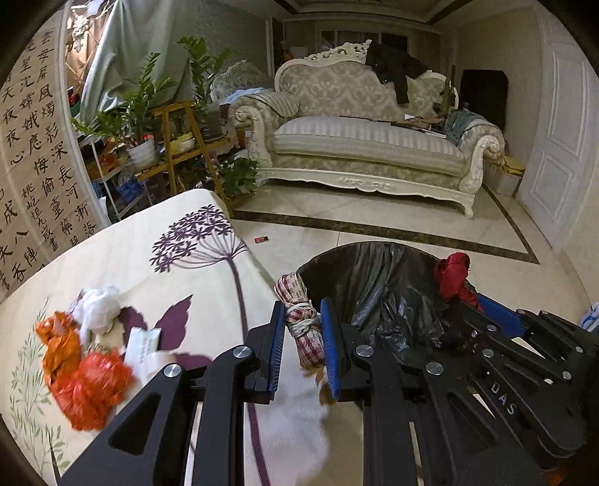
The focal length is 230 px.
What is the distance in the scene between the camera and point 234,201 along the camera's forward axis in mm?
1410

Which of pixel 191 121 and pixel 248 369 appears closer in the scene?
pixel 248 369

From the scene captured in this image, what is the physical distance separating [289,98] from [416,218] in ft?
4.555

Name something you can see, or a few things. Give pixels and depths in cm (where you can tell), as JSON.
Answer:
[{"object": "black plastic bag", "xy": [378, 292], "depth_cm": 34.3}, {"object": "crumpled white tissue", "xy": [99, 307]}, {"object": "table", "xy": [187, 261], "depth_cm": 22.2}, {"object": "white paper packet", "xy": [140, 346], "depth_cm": 14.1}]

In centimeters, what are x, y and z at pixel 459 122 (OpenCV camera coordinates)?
(111.1, -90.8, 114.4)

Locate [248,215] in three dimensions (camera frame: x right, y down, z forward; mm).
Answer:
(-339, -230, 1418)

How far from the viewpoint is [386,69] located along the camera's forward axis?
4.398 ft

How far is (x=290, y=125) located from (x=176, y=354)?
4.931ft

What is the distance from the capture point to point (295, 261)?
1110 millimetres

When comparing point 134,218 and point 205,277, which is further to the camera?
point 134,218

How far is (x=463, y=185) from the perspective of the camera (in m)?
1.233

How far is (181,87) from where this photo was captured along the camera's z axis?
109.8cm

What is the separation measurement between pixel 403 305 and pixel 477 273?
1.032 meters

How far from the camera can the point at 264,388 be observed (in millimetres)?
65

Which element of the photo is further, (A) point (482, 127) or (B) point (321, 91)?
(B) point (321, 91)

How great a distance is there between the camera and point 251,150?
1467mm

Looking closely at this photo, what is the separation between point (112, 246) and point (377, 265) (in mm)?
411

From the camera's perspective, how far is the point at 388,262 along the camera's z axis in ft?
1.141
